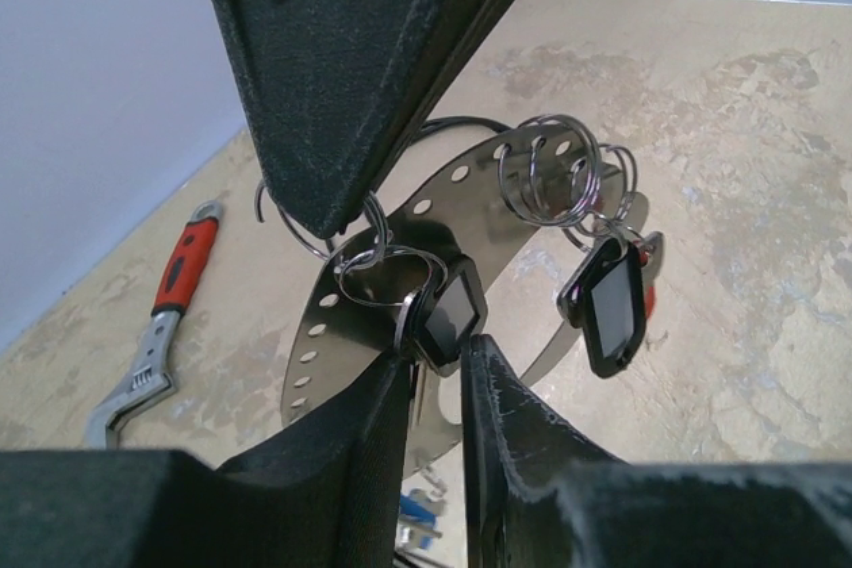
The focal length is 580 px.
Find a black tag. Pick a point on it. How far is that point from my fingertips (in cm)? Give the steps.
Where the fingertips would meet: at (442, 344), depth ≈ 14.8 cm
Black tag: at (606, 294), depth ≈ 16.5 cm
Ahead = object depth - fingertip depth = 16.5 - 14.8 = 1.7 cm
Right of the fingertips ≈ 4.6 cm
Down from the fingertips ≈ -1.1 cm
Total distance = sqrt(ahead^2 + right^2 + down^2) = sqrt(1.7^2 + 4.6^2 + (-1.1)^2) = 5.0 cm
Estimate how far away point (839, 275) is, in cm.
34.9
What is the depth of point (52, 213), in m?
0.574
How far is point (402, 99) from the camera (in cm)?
7.9
